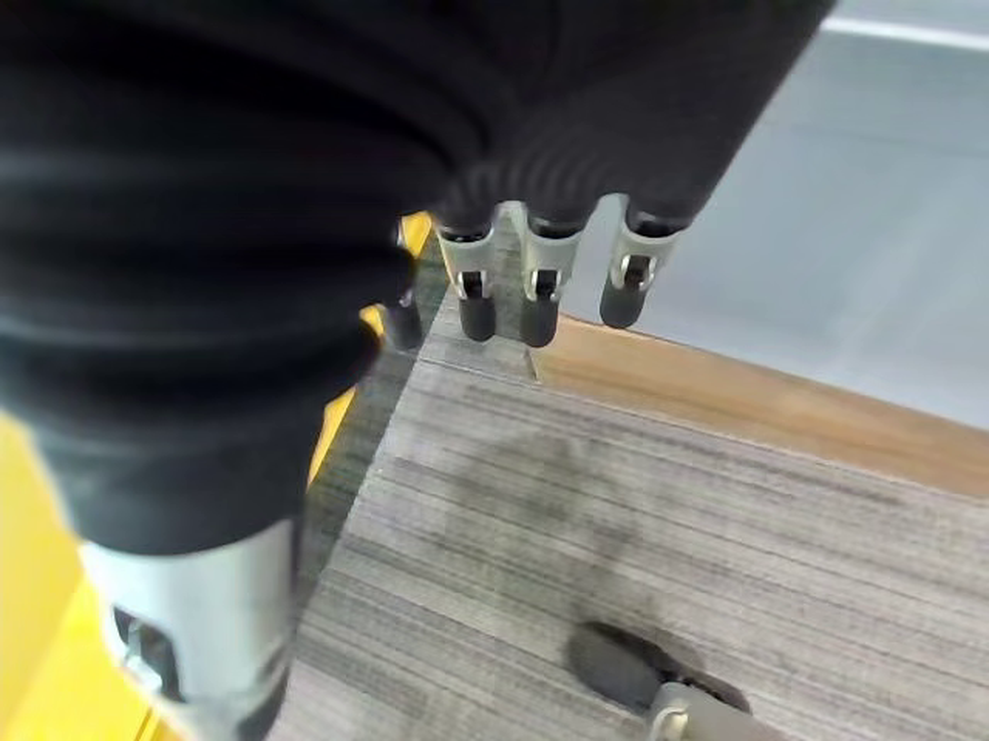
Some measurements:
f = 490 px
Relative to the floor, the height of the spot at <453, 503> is 0.0 cm.
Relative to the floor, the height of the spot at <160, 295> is 58.5 cm.
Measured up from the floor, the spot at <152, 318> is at 58.4 cm.
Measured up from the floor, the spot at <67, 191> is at 58.7 cm.
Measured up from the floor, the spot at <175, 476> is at 56.6 cm.
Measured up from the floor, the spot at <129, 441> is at 57.4 cm.
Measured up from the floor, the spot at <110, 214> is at 59.1 cm.
